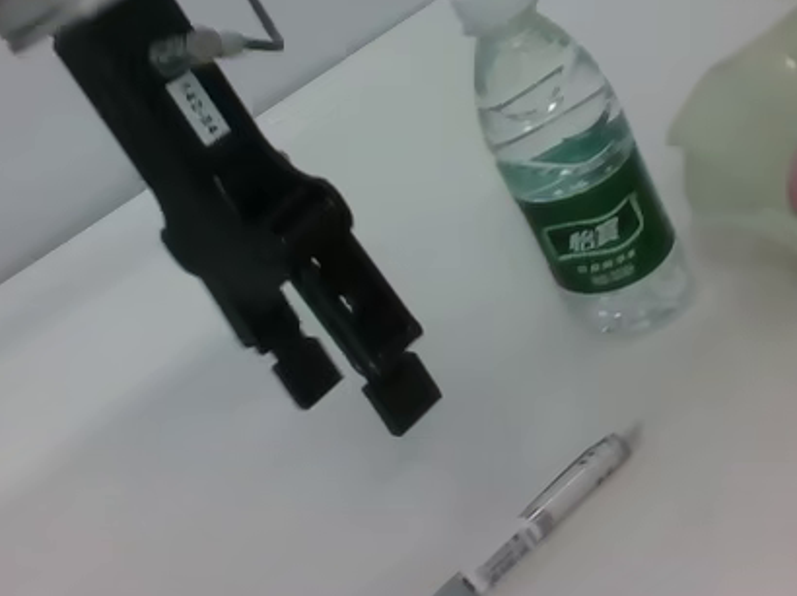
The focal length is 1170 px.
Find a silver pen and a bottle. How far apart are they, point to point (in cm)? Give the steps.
Silver pen: pixel (607, 455), depth: about 46.9 cm
Bottle: pixel (554, 125), depth: about 48.8 cm
Difference across the image: about 13.3 cm
Depth difference = 48.8 - 46.9 = 1.9 cm
Straight-line distance = sqrt(difference across the image^2 + depth difference^2) = sqrt(13.3^2 + 1.9^2) = 13.4 cm
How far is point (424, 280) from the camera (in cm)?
65.0
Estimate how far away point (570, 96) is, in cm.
48.8
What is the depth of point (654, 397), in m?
0.497
